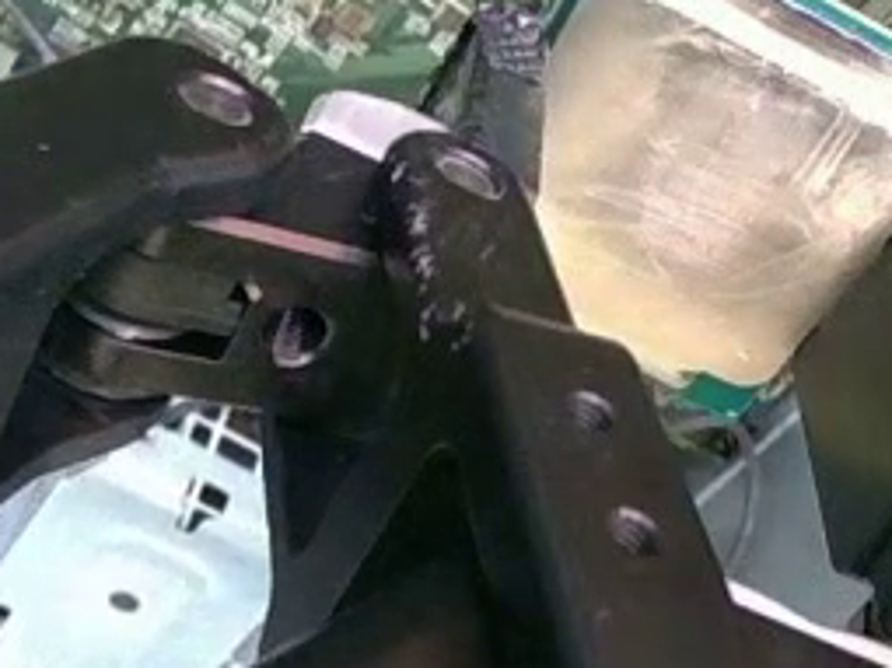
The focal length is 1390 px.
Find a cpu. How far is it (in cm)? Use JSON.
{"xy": [729, 183], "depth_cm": 14.5}
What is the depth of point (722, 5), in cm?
13.6
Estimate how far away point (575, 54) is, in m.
0.138
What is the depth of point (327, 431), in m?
0.109
